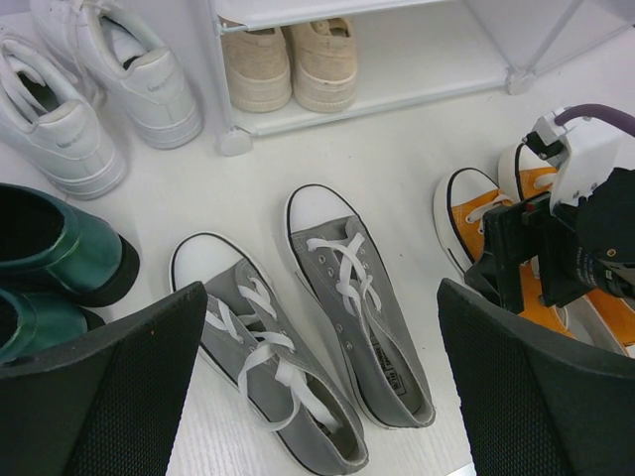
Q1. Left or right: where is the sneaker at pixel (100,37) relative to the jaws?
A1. left

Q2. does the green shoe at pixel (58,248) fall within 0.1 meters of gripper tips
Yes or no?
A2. no

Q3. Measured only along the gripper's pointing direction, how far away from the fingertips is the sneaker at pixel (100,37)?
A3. ~0.328 meters

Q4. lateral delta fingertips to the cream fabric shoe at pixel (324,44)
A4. right by 0.005 meters

